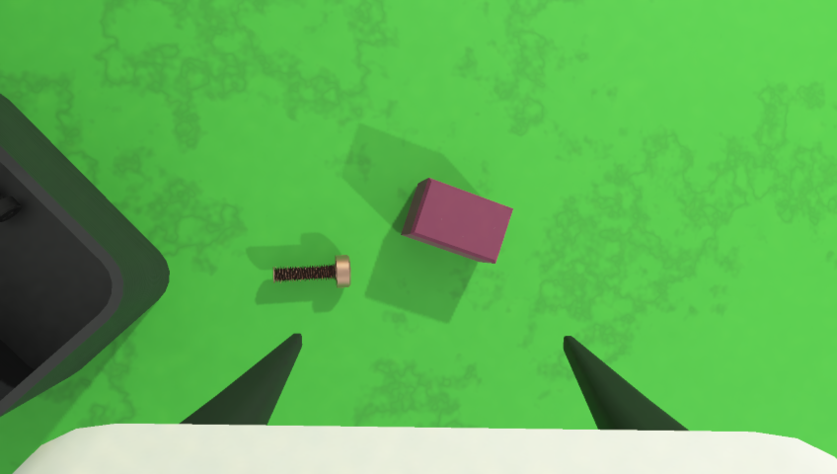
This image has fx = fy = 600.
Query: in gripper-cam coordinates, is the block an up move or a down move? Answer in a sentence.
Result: In the wrist camera image, pointing straight at the block requires the gripper to move up.
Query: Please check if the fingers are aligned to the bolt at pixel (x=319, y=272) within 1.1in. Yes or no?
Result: no
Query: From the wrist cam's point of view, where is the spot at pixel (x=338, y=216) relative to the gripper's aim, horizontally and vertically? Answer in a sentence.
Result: The end effector points straight at the spot at pixel (x=338, y=216) after shifting 1.8in to the left and 0.3in up.
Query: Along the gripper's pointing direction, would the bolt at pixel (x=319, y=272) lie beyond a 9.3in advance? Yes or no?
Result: no
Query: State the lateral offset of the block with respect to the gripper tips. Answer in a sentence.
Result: The arm's lateral step to align the jaws with the block is 0.4in to the right.
